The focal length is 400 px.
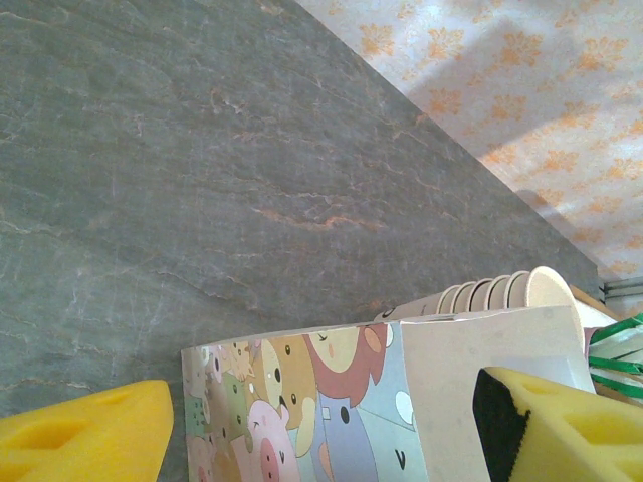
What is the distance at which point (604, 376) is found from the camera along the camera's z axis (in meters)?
0.393

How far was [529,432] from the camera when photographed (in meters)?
0.069

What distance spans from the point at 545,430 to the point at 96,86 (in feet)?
1.369

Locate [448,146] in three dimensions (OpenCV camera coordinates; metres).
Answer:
(0.218, -0.158, 0.650)

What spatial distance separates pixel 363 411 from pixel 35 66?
38.6 centimetres

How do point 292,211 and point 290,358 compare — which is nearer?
point 290,358

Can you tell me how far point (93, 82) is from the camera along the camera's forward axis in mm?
358

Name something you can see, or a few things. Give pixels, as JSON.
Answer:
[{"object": "bag", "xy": [301, 402]}]

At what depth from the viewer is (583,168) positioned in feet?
2.117

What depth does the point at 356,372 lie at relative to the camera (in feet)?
0.469

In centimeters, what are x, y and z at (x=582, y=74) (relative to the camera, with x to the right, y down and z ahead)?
(35.2, -22.2, 51.9)

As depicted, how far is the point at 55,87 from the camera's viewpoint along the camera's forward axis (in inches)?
13.36

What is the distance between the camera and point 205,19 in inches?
17.54

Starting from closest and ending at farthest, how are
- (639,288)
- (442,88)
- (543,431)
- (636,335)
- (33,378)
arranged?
(543,431) < (33,378) < (636,335) < (442,88) < (639,288)

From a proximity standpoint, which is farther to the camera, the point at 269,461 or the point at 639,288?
the point at 639,288

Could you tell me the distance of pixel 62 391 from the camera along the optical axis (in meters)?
0.288

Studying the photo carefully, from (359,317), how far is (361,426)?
1.060 ft

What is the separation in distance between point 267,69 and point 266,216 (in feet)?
0.623
